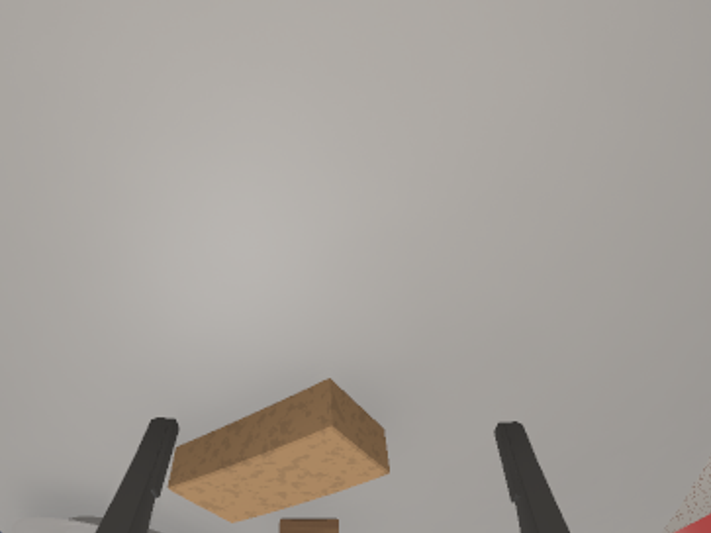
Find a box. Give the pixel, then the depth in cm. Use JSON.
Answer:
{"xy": [283, 455], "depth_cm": 13.0}

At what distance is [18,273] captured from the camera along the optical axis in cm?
10.7

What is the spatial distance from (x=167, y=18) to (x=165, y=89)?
1.6cm

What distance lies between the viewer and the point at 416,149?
0.329ft

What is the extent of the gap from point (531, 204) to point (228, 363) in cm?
9.9

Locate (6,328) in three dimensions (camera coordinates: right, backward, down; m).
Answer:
(-0.115, -0.118, 0.019)

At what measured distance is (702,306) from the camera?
0.458 ft

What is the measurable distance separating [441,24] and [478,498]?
0.208 metres

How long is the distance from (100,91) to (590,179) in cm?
12.1

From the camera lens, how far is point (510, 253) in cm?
11.9

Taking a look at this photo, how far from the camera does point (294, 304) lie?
0.401ft

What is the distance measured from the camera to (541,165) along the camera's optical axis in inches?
4.11

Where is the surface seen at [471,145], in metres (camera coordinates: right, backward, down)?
(0.027, -0.101, -0.028)

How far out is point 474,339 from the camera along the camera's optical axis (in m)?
0.136

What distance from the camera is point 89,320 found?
0.391 ft
